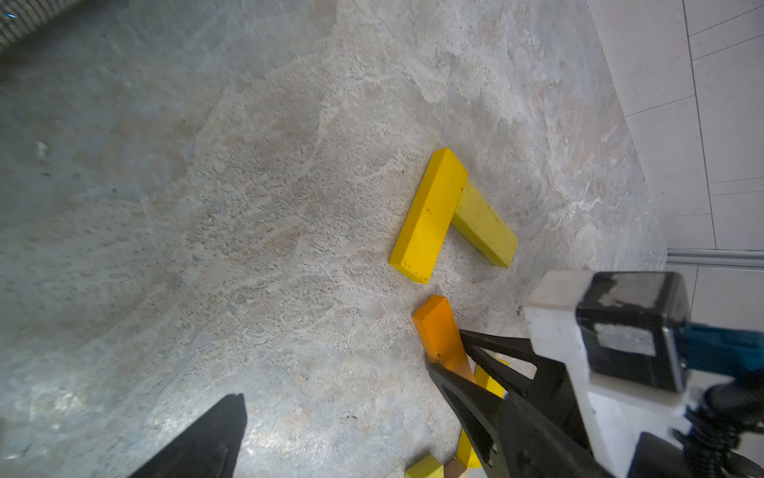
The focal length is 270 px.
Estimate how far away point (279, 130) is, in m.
0.139
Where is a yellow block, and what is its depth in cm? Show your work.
Position in the image: (439, 193)
Endpoints: (406, 276), (453, 155)
Span in the image = √((453 - 406)² + (276 - 155)²) = 130 px
Physical span ≈ 8.9 cm
Depth = focal length · physical span / span in the image = 270 · 8.9 / 130 = 18.5 cm
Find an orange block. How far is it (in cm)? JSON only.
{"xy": [433, 317], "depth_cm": 19.3}
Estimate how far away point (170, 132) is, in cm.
11.4
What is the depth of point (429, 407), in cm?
21.0
